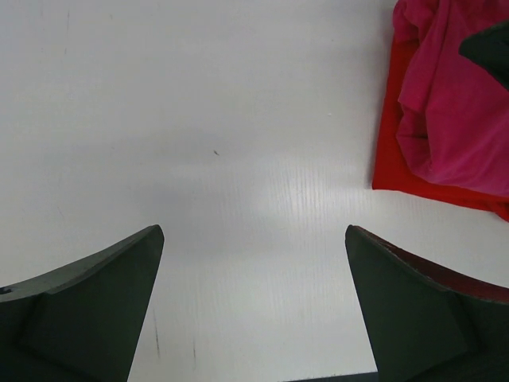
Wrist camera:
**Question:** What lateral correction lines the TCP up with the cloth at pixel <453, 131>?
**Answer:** 19 centimetres to the right

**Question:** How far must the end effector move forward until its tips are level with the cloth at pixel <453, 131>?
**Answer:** approximately 15 centimetres

